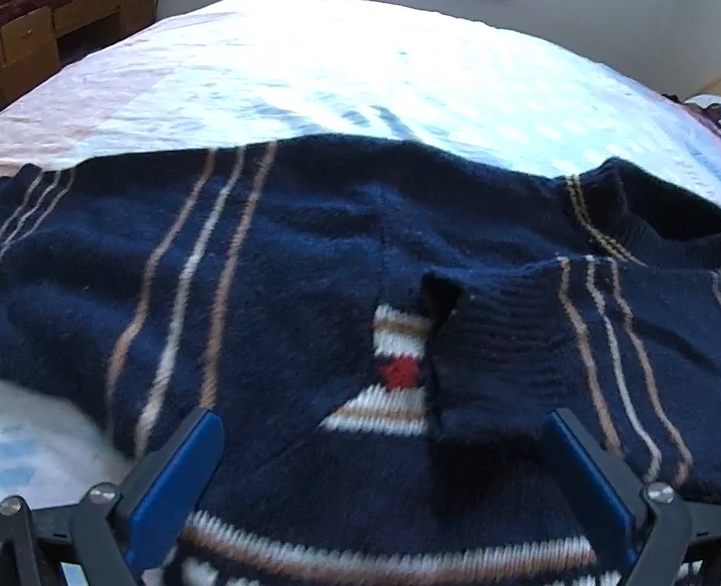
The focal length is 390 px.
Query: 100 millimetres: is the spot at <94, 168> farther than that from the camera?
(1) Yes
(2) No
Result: (1)
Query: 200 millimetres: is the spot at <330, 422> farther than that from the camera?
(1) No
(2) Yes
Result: (1)
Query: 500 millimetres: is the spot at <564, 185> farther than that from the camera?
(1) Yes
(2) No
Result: (2)
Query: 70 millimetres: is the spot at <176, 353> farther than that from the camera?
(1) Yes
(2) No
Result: (1)
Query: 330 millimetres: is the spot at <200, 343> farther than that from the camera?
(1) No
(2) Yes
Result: (1)
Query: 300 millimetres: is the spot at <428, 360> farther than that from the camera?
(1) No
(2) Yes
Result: (1)
